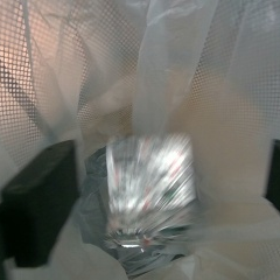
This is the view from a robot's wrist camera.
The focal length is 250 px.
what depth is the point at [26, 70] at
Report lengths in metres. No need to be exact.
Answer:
Roughly 0.18 metres.
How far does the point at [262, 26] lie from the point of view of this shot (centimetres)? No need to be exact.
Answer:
Approximately 16 centimetres.
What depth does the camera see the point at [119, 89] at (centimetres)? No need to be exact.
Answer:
Estimated at 26 centimetres.
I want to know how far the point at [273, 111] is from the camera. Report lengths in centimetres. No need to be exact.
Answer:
It's roughly 18 centimetres from the lens.
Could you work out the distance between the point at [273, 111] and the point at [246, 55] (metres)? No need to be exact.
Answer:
Just about 0.05 metres.
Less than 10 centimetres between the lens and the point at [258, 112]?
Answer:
No.
